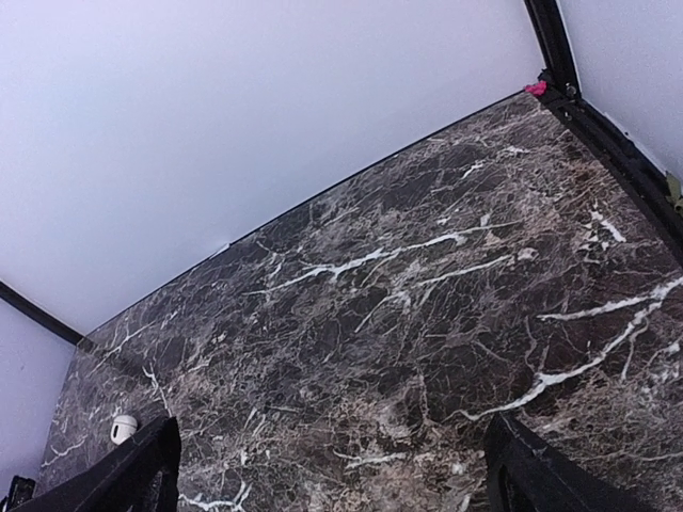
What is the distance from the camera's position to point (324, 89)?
413 millimetres

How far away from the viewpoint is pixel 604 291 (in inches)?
8.05

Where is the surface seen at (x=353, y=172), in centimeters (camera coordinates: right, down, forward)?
(3.1, -11.8, 50.0)

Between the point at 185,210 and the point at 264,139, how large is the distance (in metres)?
0.184

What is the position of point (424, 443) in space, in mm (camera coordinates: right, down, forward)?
(64, 127, 223)

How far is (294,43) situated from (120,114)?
256mm

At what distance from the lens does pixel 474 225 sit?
0.309 metres

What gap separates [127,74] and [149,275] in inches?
15.71

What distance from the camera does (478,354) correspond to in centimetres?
23.9

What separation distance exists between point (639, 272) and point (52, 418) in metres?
1.067

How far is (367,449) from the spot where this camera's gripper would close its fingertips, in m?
0.177

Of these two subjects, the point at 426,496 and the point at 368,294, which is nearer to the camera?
the point at 426,496

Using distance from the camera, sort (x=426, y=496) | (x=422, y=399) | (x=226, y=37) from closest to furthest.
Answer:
(x=426, y=496) < (x=422, y=399) < (x=226, y=37)

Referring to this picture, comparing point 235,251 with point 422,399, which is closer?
point 422,399

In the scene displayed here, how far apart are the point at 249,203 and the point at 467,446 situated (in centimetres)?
44.3

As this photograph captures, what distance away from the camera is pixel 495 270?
27.0 centimetres

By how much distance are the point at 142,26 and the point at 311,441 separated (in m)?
0.477

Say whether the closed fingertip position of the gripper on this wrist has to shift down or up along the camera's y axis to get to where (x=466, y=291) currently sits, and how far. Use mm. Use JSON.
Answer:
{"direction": "up", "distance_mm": 24}

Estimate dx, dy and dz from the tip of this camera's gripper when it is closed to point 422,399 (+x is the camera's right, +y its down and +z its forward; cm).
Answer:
(6.5, 5.1, 15.1)

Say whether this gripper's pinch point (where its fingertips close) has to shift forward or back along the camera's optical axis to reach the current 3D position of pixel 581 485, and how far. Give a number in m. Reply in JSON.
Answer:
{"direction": "back", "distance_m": 0.041}

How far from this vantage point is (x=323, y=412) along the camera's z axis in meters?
0.285

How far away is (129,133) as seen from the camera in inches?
17.30

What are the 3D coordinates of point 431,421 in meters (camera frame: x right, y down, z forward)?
(0.069, 0.114, 0.230)

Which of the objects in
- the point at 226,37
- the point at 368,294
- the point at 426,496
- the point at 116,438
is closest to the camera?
the point at 426,496

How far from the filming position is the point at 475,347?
0.244 metres

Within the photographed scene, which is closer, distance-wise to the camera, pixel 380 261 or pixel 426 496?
pixel 426 496

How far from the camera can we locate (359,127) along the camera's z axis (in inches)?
17.76
